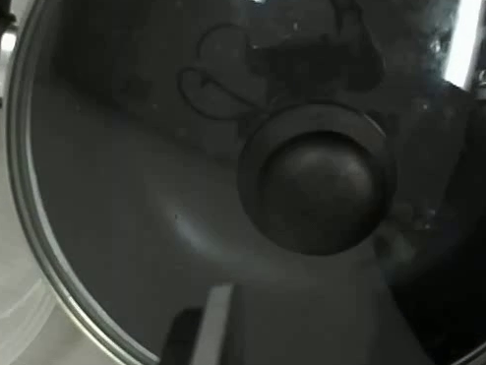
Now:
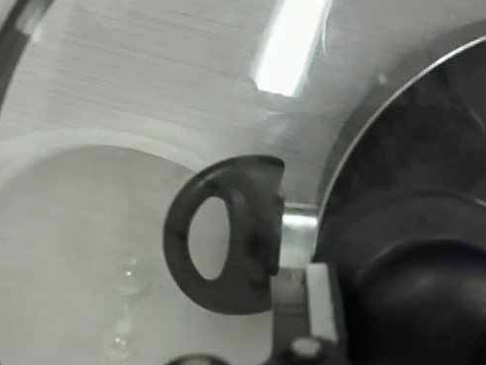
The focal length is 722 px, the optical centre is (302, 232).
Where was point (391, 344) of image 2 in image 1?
moved
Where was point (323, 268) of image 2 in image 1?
moved
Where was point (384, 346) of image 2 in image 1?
moved
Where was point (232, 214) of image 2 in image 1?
out of view
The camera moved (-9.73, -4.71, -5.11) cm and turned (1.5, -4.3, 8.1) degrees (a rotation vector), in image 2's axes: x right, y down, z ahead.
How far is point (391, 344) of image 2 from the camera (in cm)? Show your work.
Match in image 1: it moved, so can't triangulate
Estimated depth ≈ 14.6 cm
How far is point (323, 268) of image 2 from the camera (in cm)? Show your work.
Match in image 1: it moved, so can't triangulate
Estimated depth ≈ 16.0 cm
